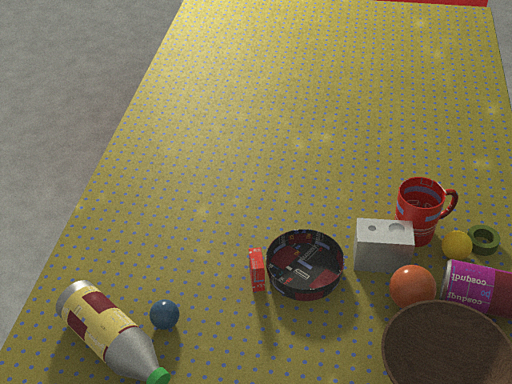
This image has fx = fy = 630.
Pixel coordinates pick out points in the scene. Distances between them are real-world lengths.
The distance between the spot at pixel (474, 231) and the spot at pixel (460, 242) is 62 millimetres.
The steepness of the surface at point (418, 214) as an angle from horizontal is 88 degrees.
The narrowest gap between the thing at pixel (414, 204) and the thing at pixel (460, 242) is 19 millimetres.
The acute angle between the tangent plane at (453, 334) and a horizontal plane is 46 degrees.
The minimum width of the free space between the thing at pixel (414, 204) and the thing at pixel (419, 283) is 75 millimetres.
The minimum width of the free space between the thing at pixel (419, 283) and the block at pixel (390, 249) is 20 millimetres.
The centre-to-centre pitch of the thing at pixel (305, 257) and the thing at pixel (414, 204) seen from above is 200 millimetres.
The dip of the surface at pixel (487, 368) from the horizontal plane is 46 degrees.
